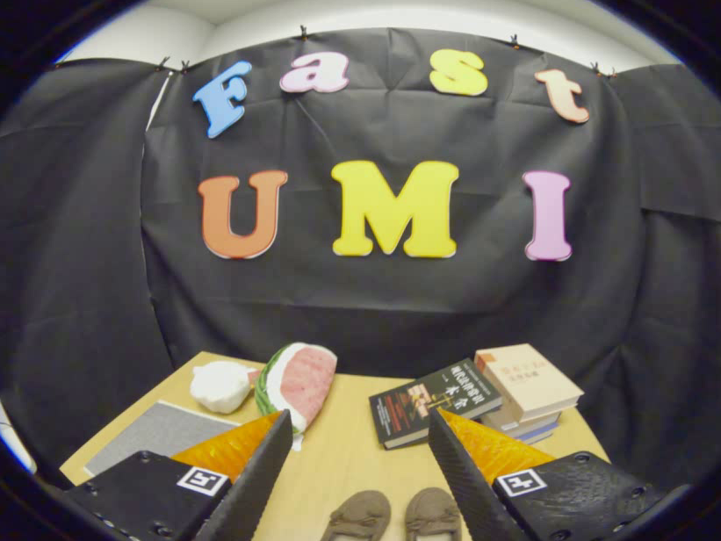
Distance of the dark book at (435, 401) from the lens, in centimeters? Use a full sentence. -> From the viewpoint of this photo, the dark book at (435, 401) is 49.9 centimetres away.
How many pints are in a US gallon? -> There are 8 pints in a US gallon.
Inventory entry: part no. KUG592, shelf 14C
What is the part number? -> The part number is KUG592.
Of the watermelon-slice plush at (296, 383) and the wooden table at (346, 467), which lies nearer to the camera? Use a full sentence. -> Looking at the watermelon-slice plush at (296, 383) and the wooden table at (346, 467), what sits nearer the lens is the wooden table.
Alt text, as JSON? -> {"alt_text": "Fisheye view of a gripper over a table with books, shoes and soft items, in front of a dark curtain with large letters."}
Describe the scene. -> A wide-angle camera looks past two gripper fingers at a light wooden table holding books, a pair of brown shoes, a watermelon-slice plush and a white lumpy item. Behind it hangs a black cloth with colourful letters on it.
What distance is there between the point at (221, 384) and the watermelon-slice plush at (296, 383), in centimeters? Use a full sentence. -> As the crow flies, the point at (221, 384) to the watermelon-slice plush at (296, 383) is 18.3 centimetres.
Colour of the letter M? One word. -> Yellow
